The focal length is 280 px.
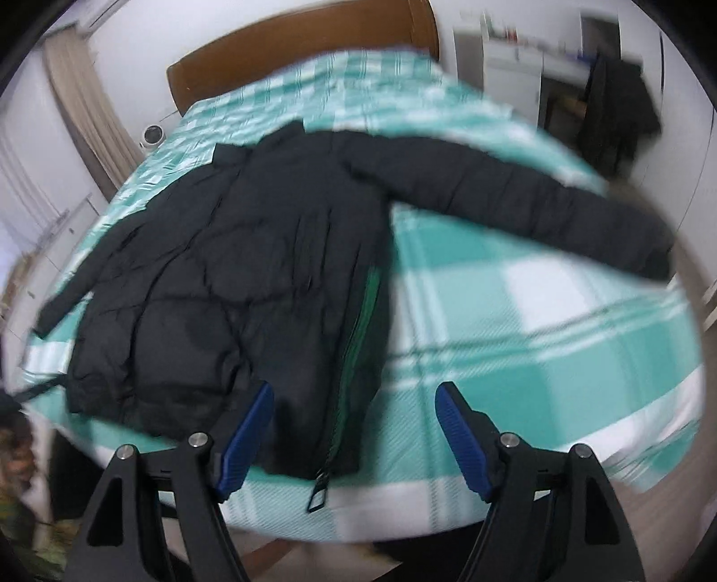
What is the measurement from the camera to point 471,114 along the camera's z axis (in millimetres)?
506

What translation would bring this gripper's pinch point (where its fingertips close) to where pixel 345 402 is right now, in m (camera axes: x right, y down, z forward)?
(-0.005, 0.016, 0.021)

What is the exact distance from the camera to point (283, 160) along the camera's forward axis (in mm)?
418

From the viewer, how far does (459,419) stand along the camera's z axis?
87mm

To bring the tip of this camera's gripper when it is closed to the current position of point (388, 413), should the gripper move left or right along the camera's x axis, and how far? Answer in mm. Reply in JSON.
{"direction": "right", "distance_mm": 27}

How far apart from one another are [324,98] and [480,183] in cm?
100.1

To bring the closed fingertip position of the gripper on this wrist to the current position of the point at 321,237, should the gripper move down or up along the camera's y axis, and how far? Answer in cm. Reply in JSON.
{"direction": "up", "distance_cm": 11.0}

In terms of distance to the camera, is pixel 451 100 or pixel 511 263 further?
pixel 451 100

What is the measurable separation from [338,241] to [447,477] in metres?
0.228

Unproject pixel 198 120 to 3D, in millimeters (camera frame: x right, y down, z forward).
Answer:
(-920, -1126, 1173)

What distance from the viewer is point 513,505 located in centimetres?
4.6

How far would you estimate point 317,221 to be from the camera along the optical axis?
29.2 centimetres

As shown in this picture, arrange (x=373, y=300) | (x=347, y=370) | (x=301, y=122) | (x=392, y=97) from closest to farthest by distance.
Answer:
(x=347, y=370), (x=373, y=300), (x=301, y=122), (x=392, y=97)

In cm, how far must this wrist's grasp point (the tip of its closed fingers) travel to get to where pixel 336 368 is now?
3.6

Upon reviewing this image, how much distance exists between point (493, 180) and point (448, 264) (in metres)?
0.134

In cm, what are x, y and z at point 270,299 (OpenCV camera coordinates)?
(-7.5, -0.8, 24.8)

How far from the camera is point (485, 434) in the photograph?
0.249 ft

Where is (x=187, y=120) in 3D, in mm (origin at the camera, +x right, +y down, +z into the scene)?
(-1056, -1202, 1216)

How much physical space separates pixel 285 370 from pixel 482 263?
0.743ft

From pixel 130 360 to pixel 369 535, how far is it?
28.1cm

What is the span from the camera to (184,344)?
21.9cm

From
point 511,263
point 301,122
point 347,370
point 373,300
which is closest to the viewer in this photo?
point 347,370

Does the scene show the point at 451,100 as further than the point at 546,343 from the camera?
Yes

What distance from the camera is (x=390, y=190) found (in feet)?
1.048

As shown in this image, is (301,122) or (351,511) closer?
(351,511)

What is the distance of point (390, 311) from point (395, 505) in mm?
170

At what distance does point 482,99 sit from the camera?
2.080 ft
